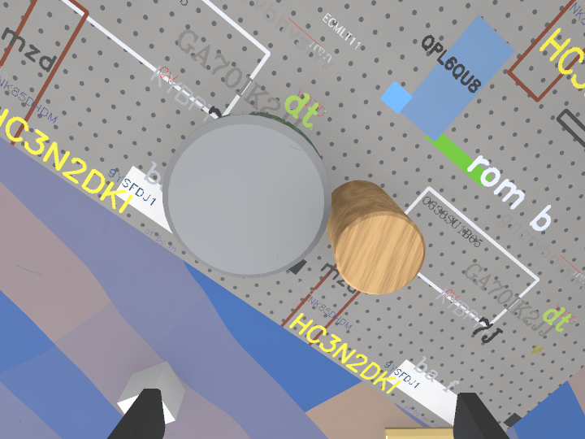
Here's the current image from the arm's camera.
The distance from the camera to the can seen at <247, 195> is 198 millimeters.
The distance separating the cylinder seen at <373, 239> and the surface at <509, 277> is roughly 130 millimeters.
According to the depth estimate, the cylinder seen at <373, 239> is 175 millimeters from the camera.
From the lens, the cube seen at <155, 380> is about 254 millimeters away.
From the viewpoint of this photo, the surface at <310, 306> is 257 millimeters away.
